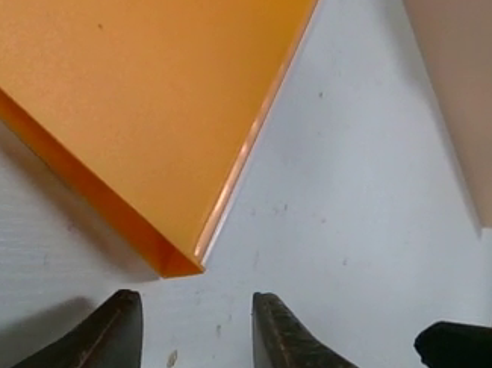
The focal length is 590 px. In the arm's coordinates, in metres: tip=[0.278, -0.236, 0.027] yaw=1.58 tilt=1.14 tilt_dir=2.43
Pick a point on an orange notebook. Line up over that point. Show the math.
Orange notebook: at (121, 8)
Where the gripper would land: (132, 290)
Gap right in the image ≈ -0.015 m
Gap up in the image ≈ 0.069 m
Image right, in the arm's axes = (cos(yaw), sin(yaw)) = (cos(1.58), sin(1.58)) = (-0.009, 1.000)
Image up, in the arm's axes = (-sin(yaw), cos(yaw)) = (-1.000, -0.009)
Move = gap right * image right + gap up * image up = -0.015 * (-0.009, 1.000) + 0.069 * (-1.000, -0.009) = (-0.069, -0.016) m
Goal = tip + move = (0.278, -0.236) + (-0.069, -0.016) = (0.209, -0.252) m
Distance to move = sqrt((-0.069)^2 + (-0.016)^2) = 0.071 m
Already lined up (within 0.02 m)? 0.071 >= 0.02, so no
